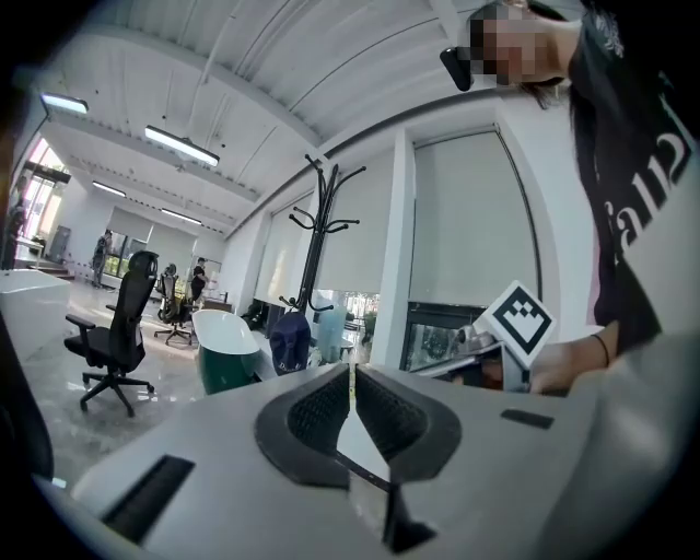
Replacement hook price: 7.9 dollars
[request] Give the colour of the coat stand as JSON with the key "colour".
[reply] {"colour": "black"}
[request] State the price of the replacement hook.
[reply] The replacement hook costs 7.9 dollars.
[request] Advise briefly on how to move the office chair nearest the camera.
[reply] Roll it by its backrest
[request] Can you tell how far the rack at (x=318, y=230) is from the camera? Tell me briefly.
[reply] The range from the camera to the rack at (x=318, y=230) is 0.68 m.
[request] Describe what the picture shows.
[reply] A fisheye view from a gripper shows a bright office with swivel chairs, a coat stand, window blinds and a person in a dark top close by on the right, with other people farther back.
